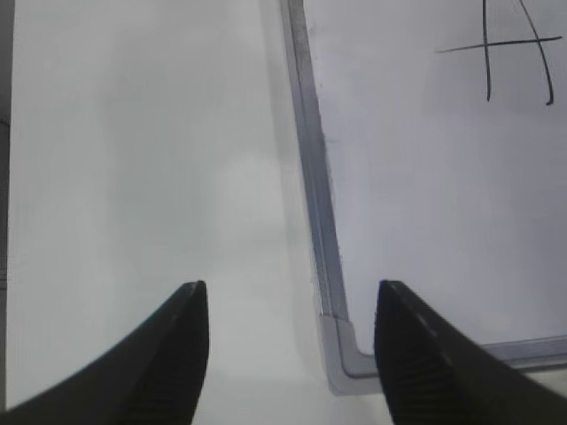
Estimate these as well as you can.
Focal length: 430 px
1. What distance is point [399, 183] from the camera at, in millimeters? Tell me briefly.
The depth of point [399, 183] is 291 mm.
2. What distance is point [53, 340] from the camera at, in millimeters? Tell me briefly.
The depth of point [53, 340] is 293 mm.
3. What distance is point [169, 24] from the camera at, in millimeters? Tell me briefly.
The depth of point [169, 24] is 336 mm.
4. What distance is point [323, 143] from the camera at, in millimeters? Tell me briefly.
The depth of point [323, 143] is 302 mm.
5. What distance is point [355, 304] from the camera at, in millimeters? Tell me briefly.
The depth of point [355, 304] is 277 mm.
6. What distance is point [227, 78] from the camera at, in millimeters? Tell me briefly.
The depth of point [227, 78] is 321 mm.
